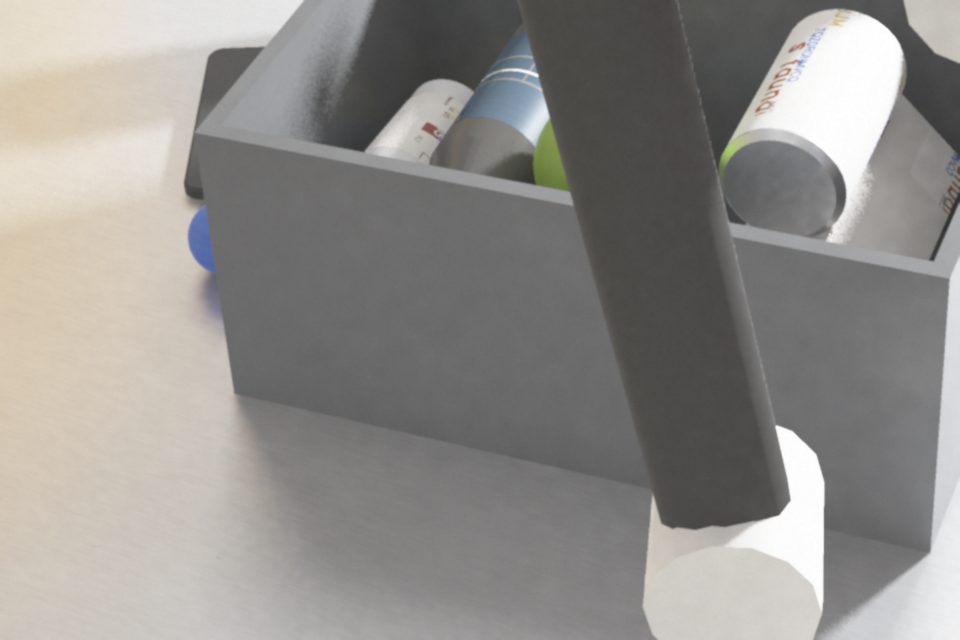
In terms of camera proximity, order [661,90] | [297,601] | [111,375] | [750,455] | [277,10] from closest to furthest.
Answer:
[661,90], [750,455], [297,601], [111,375], [277,10]

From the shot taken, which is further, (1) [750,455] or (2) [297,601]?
(2) [297,601]

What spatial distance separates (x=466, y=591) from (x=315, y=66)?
30.3 cm

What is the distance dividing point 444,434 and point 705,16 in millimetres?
281

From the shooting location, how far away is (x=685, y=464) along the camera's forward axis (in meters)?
1.018

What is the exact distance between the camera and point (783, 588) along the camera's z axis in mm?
1038

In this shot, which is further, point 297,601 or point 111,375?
point 111,375

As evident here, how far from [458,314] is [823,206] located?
0.188 metres

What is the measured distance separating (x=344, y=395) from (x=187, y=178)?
23.7 cm

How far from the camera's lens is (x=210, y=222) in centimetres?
132.2

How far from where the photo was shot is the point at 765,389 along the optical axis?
102.0cm

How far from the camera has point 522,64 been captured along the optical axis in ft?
4.517

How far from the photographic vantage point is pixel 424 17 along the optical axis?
1.513 meters

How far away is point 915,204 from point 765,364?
16.6 centimetres

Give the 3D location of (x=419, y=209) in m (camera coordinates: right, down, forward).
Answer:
(-0.029, -0.054, 1.262)

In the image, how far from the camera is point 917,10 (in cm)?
95.3

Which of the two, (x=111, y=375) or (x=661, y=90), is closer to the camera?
(x=661, y=90)

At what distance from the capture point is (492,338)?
129.6 cm

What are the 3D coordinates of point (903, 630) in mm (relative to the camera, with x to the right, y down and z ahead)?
(200, 147, 1231)

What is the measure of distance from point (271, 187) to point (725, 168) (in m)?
0.225

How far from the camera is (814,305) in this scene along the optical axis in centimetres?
120.3

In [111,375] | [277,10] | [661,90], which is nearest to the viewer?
[661,90]

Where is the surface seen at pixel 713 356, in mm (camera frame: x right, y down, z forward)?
(88, 14, 986)
